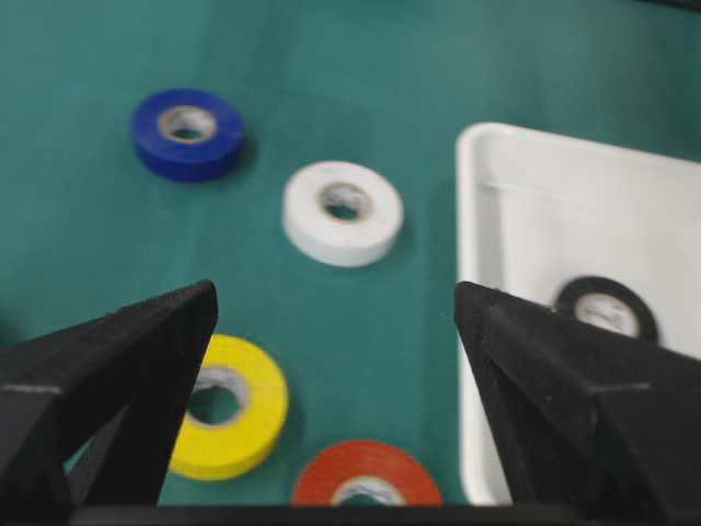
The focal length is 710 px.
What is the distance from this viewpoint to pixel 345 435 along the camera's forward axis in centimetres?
37.3

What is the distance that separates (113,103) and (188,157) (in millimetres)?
89

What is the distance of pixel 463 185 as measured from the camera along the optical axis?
45.4 centimetres

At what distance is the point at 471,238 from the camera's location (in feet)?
1.384

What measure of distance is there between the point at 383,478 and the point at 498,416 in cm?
22.9

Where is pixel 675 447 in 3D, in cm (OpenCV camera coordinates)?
(3.6, 1.9, 7.8)

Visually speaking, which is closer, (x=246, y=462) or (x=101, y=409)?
(x=101, y=409)

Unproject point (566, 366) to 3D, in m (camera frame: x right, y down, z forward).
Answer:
(0.030, 0.013, 0.096)

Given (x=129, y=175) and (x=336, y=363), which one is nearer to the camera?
(x=336, y=363)

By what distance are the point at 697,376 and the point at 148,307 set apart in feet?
0.292

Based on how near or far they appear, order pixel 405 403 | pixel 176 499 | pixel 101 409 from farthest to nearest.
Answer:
pixel 405 403 → pixel 176 499 → pixel 101 409

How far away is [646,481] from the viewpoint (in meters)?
0.077

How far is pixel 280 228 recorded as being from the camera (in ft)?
1.495

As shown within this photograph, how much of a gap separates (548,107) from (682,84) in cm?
15.7

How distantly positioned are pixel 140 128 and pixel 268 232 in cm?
11.2

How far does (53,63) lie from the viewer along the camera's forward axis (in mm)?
516

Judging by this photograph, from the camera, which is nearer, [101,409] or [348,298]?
[101,409]

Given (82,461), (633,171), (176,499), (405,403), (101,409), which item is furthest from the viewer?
(633,171)

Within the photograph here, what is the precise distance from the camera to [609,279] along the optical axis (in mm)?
451

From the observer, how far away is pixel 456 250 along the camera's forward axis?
0.470 meters

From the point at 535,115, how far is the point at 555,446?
0.499 m

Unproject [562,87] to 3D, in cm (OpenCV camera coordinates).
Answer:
(18.5, -16.0, 61.3)

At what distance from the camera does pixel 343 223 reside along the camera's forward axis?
445mm
